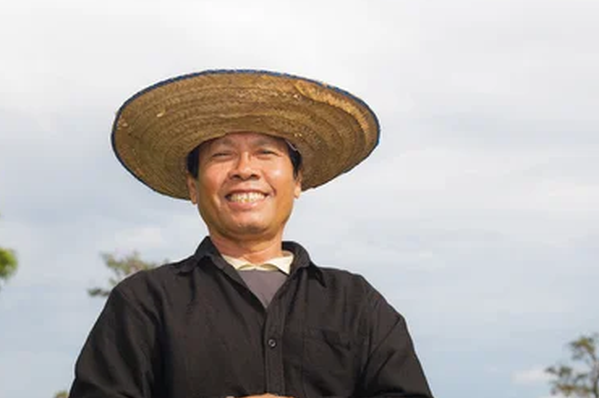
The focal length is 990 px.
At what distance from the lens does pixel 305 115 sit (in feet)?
10.0

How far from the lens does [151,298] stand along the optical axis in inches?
110

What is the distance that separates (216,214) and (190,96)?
1.35 ft

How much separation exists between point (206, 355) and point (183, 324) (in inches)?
4.3

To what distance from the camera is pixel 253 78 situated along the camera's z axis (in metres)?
2.95

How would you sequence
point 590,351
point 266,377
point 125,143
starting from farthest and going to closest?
point 590,351 > point 125,143 > point 266,377

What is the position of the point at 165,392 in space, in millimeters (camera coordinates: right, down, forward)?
(-362, 524, 2697)

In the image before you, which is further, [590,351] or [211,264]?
[590,351]

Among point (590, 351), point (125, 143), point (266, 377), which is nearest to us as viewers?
point (266, 377)

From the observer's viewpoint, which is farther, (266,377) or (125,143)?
(125,143)

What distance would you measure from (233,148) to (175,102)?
0.26 metres

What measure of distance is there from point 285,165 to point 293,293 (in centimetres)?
38

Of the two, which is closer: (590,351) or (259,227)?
(259,227)

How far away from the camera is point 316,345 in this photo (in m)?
2.71

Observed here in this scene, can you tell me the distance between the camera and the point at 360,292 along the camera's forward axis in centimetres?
288

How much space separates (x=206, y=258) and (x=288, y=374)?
0.43 m

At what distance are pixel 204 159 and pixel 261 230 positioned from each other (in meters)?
0.30

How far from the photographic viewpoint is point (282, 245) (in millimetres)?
2996

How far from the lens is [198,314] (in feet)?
8.89

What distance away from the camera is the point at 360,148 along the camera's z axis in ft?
11.0

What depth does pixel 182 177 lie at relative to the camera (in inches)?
131

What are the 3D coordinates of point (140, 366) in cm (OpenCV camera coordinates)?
(-43, 45, 267)

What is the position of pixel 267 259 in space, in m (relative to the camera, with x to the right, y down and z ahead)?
(-0.09, 0.18, 2.88)
